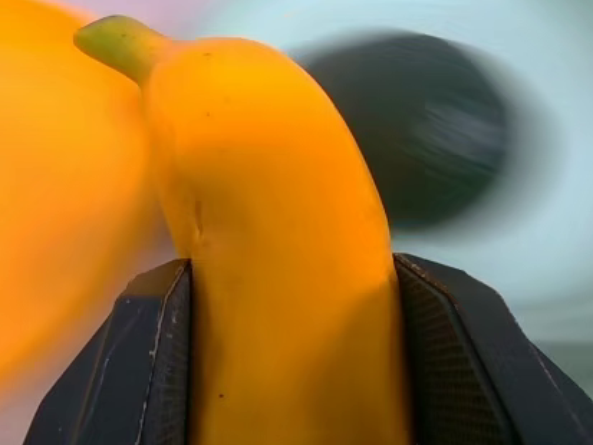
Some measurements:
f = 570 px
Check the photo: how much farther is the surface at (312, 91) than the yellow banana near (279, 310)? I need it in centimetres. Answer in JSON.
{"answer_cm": 2.3}
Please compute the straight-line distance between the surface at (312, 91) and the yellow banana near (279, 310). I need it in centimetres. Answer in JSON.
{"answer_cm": 4.5}
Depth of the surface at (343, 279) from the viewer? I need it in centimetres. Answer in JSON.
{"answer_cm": 8.7}
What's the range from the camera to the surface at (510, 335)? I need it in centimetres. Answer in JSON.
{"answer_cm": 7.1}
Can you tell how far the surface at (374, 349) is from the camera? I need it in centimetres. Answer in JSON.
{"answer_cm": 8.4}
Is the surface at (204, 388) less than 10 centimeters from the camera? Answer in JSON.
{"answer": true}
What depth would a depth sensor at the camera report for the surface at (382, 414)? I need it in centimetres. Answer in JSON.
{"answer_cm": 8.1}
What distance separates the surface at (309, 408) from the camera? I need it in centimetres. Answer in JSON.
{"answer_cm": 7.8}
